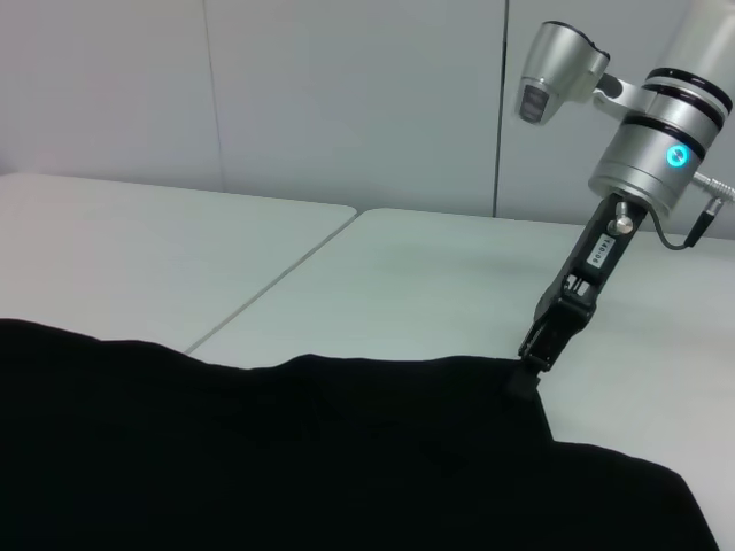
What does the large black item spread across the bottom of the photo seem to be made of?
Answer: Fabric
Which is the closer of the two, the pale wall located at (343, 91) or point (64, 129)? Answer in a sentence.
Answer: The pale wall located at (343, 91) is the nearer one.
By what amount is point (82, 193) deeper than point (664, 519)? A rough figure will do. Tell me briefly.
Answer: 0.61 m farther.
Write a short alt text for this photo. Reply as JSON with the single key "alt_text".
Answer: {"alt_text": "A silver and black robot arm gripping the edge of a black cloth on a white table"}
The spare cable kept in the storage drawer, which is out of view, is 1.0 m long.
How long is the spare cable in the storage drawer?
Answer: 1.0 m
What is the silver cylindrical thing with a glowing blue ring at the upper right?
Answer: It is part of a robot arm.
